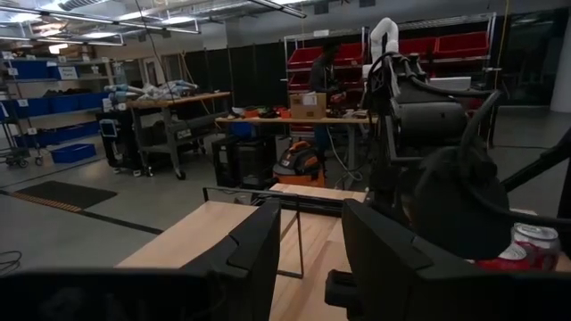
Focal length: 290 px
Query: Give me the range from the camera to the spot at pixel x=169, y=164. No need to be exact.
Result: about 4.1 meters
Query: What's farther from the viewpoint: the spot at pixel x=238, y=241 or the spot at pixel x=181, y=226?
Result: the spot at pixel x=181, y=226
Query: What's the z-distance of the spot at pixel x=190, y=168 from the camera? No need to be exact.
Result: about 4.1 meters
Query: distance the spot at pixel x=293, y=183 and the spot at pixel x=55, y=106
No need to be exact.
Result: about 4.4 meters
Query: What's the depth of the spot at pixel x=55, y=106 in this frame? No need to be exact.
Result: about 4.6 meters
Query: Does the gap between the lens and the spot at pixel x=293, y=183 exceed 5 meters?
Result: no
Query: Find the distance between the spot at pixel x=181, y=226 and the spot at pixel x=169, y=164. No need to be exact.
Result: about 3.9 meters
Query: Find the depth of the spot at pixel x=295, y=135. No need to be exact.
Result: about 3.5 meters
